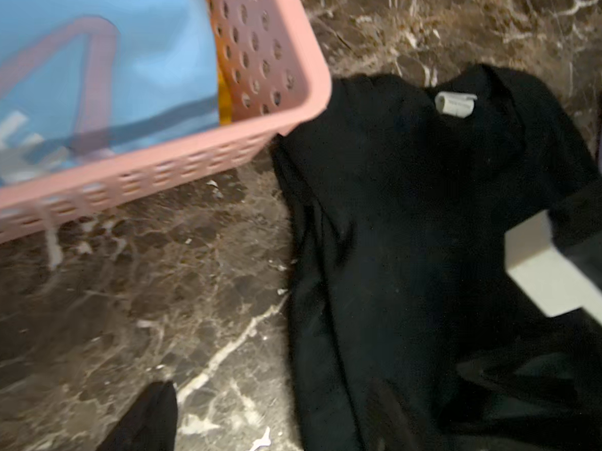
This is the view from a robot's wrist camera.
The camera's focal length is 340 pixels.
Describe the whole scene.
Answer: A black garment with a pale label at its neck lies on a brown, marble-patterned surface. A pink basket with holes in its sides sits at the upper left and holds something blue. Parts of what looks like the gripper, including a white block-like piece, show at the right and bottom edges.
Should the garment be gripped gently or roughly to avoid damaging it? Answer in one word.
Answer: Gently
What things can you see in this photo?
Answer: A black shirt, a pink plastic basket with something blue inside, and a brown marbled surface with pale veins.
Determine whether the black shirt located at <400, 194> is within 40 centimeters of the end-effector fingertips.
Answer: Yes.
